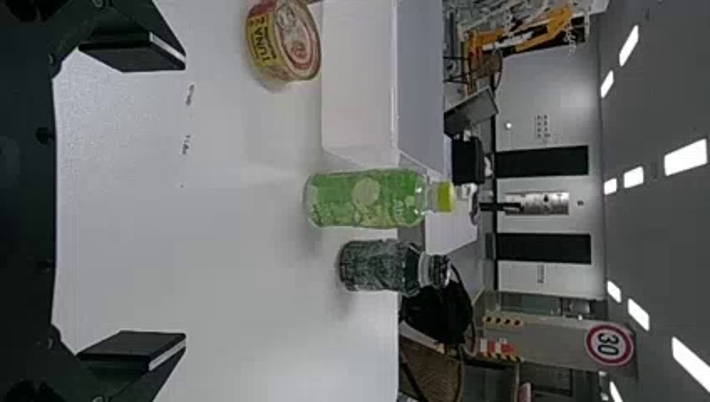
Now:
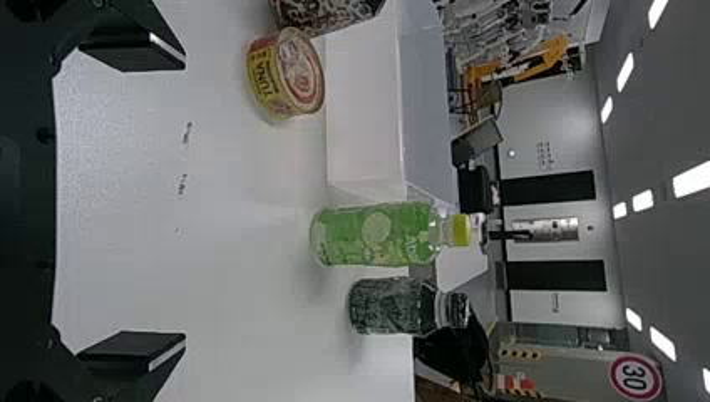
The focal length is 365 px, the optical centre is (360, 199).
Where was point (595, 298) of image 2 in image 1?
[579, 271]
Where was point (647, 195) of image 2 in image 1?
[638, 171]
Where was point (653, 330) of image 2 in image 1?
[631, 302]
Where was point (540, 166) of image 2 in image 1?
[535, 139]
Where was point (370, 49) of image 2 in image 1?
[367, 17]
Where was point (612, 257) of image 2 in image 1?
[599, 231]
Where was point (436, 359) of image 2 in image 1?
[422, 322]
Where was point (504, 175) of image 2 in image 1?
[500, 147]
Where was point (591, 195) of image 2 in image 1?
[584, 170]
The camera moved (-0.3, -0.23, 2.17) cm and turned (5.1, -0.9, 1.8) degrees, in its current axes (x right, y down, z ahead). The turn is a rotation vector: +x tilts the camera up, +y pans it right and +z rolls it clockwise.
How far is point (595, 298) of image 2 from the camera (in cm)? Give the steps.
In image 1: (579, 271)
Lens distortion: small
Without the rotation = (579, 271) rotated by (-5.1, 0.9, -1.8) degrees = (594, 299)
Disparity in x = 594 - 595 = -1 px, too small to triangulate
Depth by eye ≈ 736.2 cm
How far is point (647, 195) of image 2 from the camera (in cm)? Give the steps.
In image 1: (638, 171)
Lens distortion: small
Without the rotation = (638, 171) rotated by (-5.1, 0.9, -1.8) degrees = (646, 195)
Disparity in x = 646 - 647 = -1 px, too small to triangulate
Depth by eye ≈ 563.5 cm
